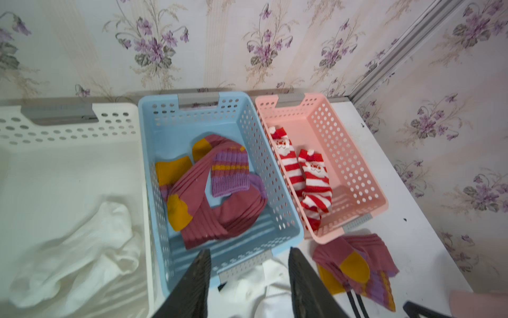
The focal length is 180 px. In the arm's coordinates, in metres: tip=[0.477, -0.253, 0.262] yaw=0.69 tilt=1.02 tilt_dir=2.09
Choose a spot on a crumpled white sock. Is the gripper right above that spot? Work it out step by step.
Crumpled white sock: pixel (90, 247)
Where the gripper would land: (211, 265)
Offset right in the picture ~ -0.167 m
Offset up in the picture ~ 0.018 m
Picture right, in the arm's axes = (cos(yaw), sin(yaw)) = (cos(0.69), sin(0.69)) = (0.771, 0.637)
Picture up, in the arm's axes = (-sin(yaw), cos(yaw)) = (-0.637, 0.771)
Move = offset right * picture right + offset up * picture up = -0.167 * (0.771, 0.637) + 0.018 * (-0.637, 0.771) = (-0.140, -0.093) m
New position = tip + move = (0.477, -0.253) + (-0.140, -0.093) = (0.337, -0.346) m
Length of the move = sqrt((-0.140)**2 + (-0.093)**2) = 0.168 m
Lined up (within 0.02 m)? 0.168 >= 0.02, so no
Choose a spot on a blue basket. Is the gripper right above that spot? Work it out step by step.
Blue basket: pixel (171, 118)
Where the gripper would land: (211, 265)
Offset right in the picture ~ -0.110 m
Offset up in the picture ~ 0.242 m
Picture right, in the arm's axes = (cos(yaw), sin(yaw)) = (cos(0.69), sin(0.69)) = (0.771, 0.637)
Picture up, in the arm's axes = (-sin(yaw), cos(yaw)) = (-0.637, 0.771)
Move = offset right * picture right + offset up * picture up = -0.110 * (0.771, 0.637) + 0.242 * (-0.637, 0.771) = (-0.239, 0.117) m
New position = tip + move = (0.477, -0.253) + (-0.239, 0.117) = (0.238, -0.136) m
Length of the move = sqrt((-0.239)**2 + 0.117**2) = 0.266 m
Lined up (within 0.02 m)? 0.266 >= 0.02, so no
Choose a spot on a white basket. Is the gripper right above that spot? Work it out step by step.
White basket: pixel (69, 132)
Where the gripper would land: (211, 265)
Offset right in the picture ~ -0.257 m
Offset up in the picture ~ 0.179 m
Picture right, in the arm's axes = (cos(yaw), sin(yaw)) = (cos(0.69), sin(0.69)) = (0.771, 0.637)
Picture up, in the arm's axes = (-sin(yaw), cos(yaw)) = (-0.637, 0.771)
Move = offset right * picture right + offset up * picture up = -0.257 * (0.771, 0.637) + 0.179 * (-0.637, 0.771) = (-0.312, -0.026) m
New position = tip + move = (0.477, -0.253) + (-0.312, -0.026) = (0.165, -0.279) m
Length of the move = sqrt((-0.312)**2 + (-0.026)**2) = 0.313 m
Lined up (within 0.02 m)? 0.313 >= 0.02, so no
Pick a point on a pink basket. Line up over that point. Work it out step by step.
Pink basket: pixel (344, 154)
Where the gripper would land: (211, 265)
Offset right in the picture ~ 0.297 m
Offset up in the picture ~ 0.223 m
Picture right, in the arm's axes = (cos(yaw), sin(yaw)) = (cos(0.69), sin(0.69)) = (0.771, 0.637)
Picture up, in the arm's axes = (-sin(yaw), cos(yaw)) = (-0.637, 0.771)
Move = offset right * picture right + offset up * picture up = 0.297 * (0.771, 0.637) + 0.223 * (-0.637, 0.771) = (0.087, 0.361) m
New position = tip + move = (0.477, -0.253) + (0.087, 0.361) = (0.564, 0.108) m
Length of the move = sqrt(0.087**2 + 0.361**2) = 0.371 m
Lined up before the move (within 0.02 m)? 0.371 >= 0.02, so no
